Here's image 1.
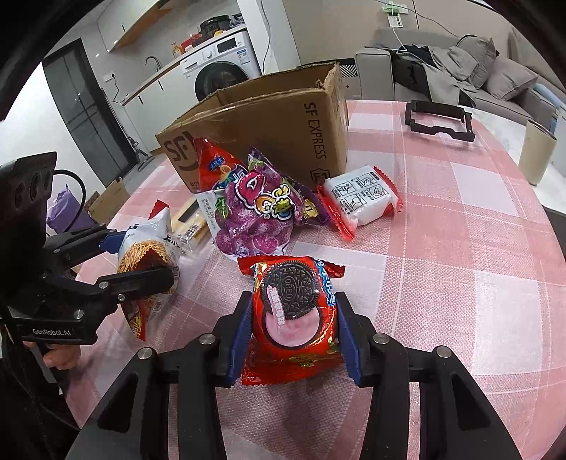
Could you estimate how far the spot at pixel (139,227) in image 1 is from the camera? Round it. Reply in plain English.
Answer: The spot at pixel (139,227) in image 1 lies at roughly 0.15 m from the camera.
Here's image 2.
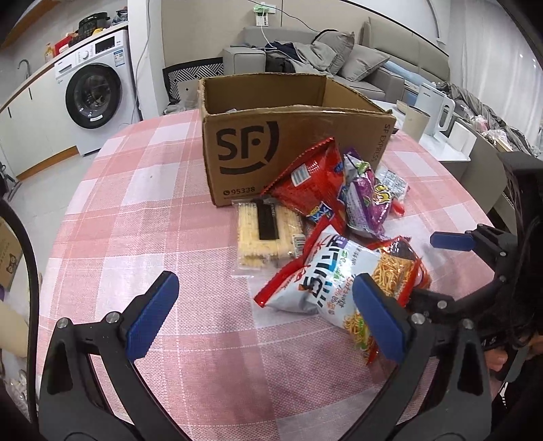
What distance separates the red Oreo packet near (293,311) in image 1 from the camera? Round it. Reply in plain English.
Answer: Seen from the camera, the red Oreo packet near (293,311) in image 1 lies at a depth of 0.10 m.
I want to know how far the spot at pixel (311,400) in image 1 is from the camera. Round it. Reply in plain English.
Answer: Relative to the camera, the spot at pixel (311,400) in image 1 sits at a depth of 0.10 m.
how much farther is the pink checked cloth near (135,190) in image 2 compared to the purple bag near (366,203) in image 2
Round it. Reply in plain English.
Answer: Along the optical axis, the pink checked cloth near (135,190) in image 2 is offset behind the purple bag near (366,203) in image 2 by 0.07 m.
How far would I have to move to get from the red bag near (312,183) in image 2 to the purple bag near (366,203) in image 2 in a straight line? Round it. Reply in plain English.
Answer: In the real scene, the red bag near (312,183) in image 2 and the purple bag near (366,203) in image 2 are separated by 0.05 m, point to point.
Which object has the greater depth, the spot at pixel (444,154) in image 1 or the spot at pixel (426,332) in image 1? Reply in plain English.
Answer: Of the spot at pixel (444,154) in image 1 and the spot at pixel (426,332) in image 1, the camera is farther from the spot at pixel (444,154) in image 1.
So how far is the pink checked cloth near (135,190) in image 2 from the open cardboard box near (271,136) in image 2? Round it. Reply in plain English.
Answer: The Euclidean distance from the pink checked cloth near (135,190) in image 2 to the open cardboard box near (271,136) in image 2 measures 0.19 m.
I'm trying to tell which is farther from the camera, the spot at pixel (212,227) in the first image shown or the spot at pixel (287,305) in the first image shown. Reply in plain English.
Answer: Comparing how far the spot at pixel (212,227) in the first image shown and the spot at pixel (287,305) in the first image shown are from the camera, the farther is the spot at pixel (212,227) in the first image shown.
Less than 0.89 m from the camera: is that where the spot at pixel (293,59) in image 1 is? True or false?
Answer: false
